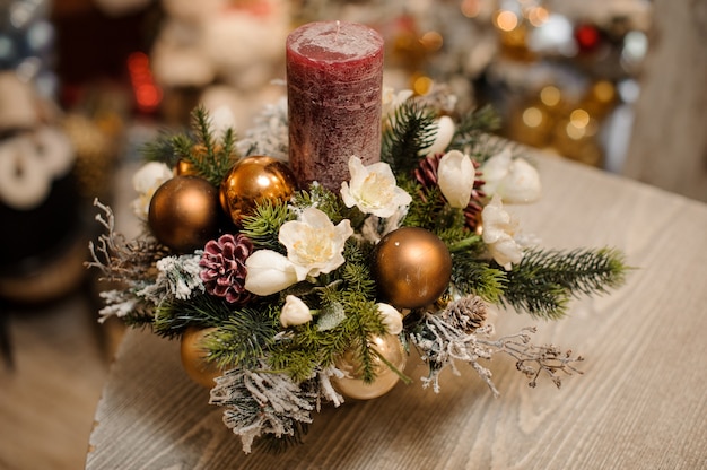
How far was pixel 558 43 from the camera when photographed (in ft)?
5.53

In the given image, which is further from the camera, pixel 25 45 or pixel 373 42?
pixel 25 45

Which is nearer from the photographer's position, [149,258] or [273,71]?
[149,258]

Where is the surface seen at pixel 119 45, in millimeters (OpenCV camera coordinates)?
(-738, -595, 2189)

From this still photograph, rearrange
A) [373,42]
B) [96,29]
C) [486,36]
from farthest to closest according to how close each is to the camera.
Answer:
[96,29]
[486,36]
[373,42]

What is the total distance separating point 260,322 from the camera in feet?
2.07

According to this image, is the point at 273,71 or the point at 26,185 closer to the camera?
the point at 26,185

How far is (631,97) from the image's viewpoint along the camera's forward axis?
1771 millimetres

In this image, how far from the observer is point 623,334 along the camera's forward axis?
82 cm

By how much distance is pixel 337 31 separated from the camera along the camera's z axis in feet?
2.16

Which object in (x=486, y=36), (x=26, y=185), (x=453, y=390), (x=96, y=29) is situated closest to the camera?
(x=453, y=390)

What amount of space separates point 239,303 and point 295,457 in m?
0.17

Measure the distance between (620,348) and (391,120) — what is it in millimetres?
373

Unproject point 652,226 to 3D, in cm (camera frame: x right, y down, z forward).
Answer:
(42, -1, 97)

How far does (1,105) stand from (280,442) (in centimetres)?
109

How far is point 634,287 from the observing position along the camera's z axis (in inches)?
34.7

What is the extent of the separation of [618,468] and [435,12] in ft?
4.12

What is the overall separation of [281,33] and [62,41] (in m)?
0.83

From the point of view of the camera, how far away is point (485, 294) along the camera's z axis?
659 mm

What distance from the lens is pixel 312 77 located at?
2.06 ft

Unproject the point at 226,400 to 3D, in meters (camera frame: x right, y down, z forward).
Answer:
(-0.11, 0.14, 0.61)

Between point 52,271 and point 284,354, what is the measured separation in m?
1.14

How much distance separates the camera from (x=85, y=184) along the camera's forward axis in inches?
64.2
